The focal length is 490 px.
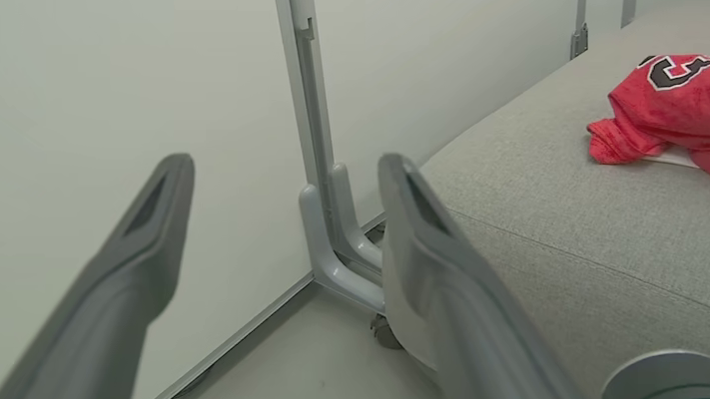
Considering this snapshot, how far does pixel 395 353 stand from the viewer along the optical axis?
2.677 ft

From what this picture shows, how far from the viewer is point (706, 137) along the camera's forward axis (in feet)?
1.570

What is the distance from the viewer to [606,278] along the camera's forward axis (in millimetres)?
444

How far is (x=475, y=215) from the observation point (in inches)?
20.91

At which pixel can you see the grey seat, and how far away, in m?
(621,237), 0.453 m

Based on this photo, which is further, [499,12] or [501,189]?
[499,12]

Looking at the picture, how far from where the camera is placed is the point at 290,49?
0.690 meters

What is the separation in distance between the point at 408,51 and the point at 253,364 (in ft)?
2.011

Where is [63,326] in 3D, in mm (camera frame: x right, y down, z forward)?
(-40, 18, 66)

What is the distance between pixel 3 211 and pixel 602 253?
0.566 meters

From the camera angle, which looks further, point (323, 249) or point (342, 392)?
point (323, 249)

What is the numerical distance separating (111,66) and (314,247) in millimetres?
463

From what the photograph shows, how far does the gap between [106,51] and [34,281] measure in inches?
10.36

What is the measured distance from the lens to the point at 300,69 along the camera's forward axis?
0.724 metres

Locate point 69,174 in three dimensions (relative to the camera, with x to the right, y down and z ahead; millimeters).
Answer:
(-309, -26, 503)

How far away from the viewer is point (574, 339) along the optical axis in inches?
18.35

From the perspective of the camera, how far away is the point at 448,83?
3.442 feet

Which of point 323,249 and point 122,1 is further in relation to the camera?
point 323,249
